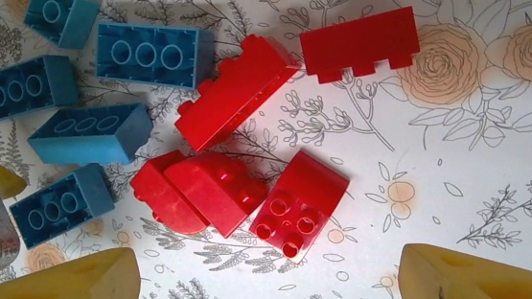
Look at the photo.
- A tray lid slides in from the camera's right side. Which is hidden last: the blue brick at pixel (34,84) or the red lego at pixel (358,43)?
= the blue brick
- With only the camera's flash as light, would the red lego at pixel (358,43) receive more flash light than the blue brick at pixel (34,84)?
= yes
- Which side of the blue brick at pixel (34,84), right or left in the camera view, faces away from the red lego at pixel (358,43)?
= left
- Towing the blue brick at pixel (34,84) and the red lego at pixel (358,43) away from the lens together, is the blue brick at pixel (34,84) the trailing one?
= no
